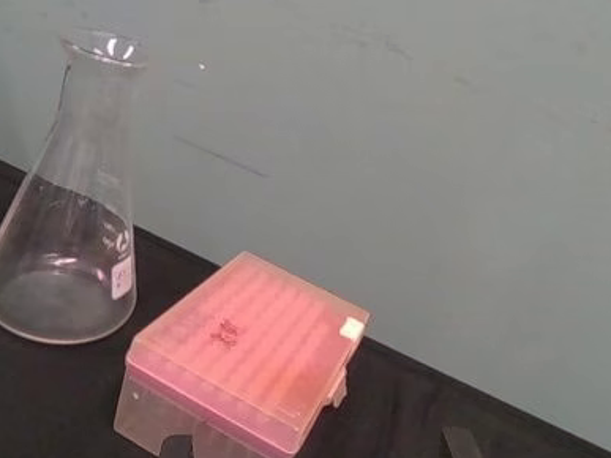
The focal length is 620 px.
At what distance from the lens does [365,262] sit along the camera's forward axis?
0.687 metres

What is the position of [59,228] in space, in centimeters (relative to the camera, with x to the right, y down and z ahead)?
(-12.2, 0.0, 30.1)

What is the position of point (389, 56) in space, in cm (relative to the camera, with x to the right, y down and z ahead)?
(8.1, -16.9, 61.2)

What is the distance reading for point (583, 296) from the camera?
0.623 metres

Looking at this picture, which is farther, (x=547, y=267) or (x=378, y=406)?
(x=547, y=267)

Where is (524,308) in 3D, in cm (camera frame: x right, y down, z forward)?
(22.4, 8.2, 64.5)

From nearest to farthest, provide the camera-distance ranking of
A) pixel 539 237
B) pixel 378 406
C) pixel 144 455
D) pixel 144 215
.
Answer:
1. pixel 144 455
2. pixel 378 406
3. pixel 539 237
4. pixel 144 215

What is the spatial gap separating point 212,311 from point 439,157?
0.385 meters

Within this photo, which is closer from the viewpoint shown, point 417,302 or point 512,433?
point 512,433

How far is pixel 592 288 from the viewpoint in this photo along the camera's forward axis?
2.027ft

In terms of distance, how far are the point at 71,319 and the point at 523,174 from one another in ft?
1.475

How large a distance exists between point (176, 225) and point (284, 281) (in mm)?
429

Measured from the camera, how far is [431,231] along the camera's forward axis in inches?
25.68

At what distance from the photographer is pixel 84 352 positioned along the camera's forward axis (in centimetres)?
32.3

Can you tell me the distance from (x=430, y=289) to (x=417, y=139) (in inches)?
6.38

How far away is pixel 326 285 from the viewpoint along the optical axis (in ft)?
2.333

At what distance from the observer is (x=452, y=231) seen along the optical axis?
25.41 inches

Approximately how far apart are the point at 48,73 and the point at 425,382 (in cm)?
60.1

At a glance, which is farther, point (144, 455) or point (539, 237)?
point (539, 237)

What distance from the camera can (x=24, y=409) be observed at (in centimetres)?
28.0

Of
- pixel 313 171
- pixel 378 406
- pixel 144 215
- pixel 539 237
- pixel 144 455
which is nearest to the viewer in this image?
pixel 144 455

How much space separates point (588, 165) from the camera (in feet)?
1.917

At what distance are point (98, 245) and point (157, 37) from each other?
17.43 inches
